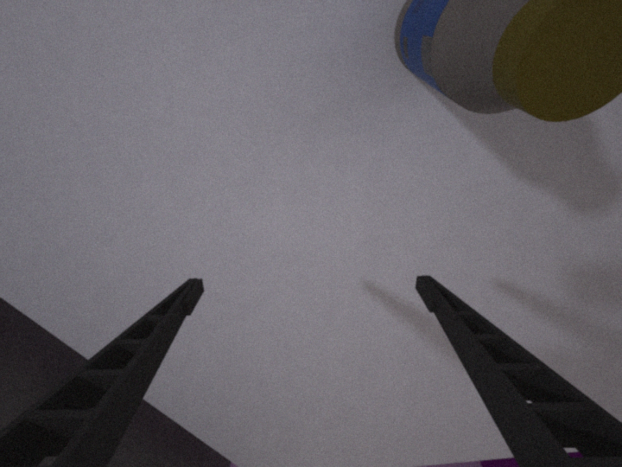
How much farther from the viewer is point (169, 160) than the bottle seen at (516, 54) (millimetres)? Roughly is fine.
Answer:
Approximately 138 millimetres.
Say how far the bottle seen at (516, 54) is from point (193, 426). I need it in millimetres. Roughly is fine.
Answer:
Approximately 575 millimetres.
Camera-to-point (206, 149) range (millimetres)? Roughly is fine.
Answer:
Approximately 206 millimetres.
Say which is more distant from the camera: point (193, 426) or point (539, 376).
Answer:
Point (193, 426).
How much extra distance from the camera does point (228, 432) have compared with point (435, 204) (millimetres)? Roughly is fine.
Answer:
Approximately 255 millimetres.
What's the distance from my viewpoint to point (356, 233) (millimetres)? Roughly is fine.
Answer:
Approximately 245 millimetres.
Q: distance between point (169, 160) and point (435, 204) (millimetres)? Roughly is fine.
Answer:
Approximately 194 millimetres.
